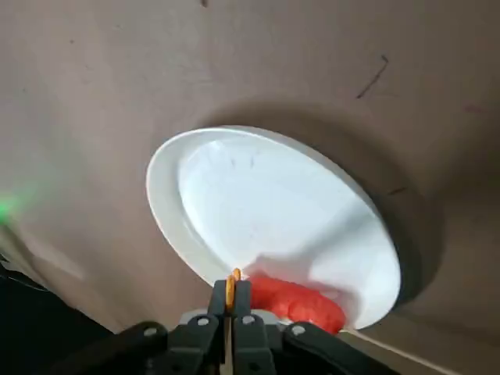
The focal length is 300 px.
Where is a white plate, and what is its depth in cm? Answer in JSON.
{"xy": [244, 197], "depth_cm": 20.7}
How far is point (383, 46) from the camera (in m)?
0.119
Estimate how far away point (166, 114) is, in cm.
20.1
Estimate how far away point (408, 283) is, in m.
0.189
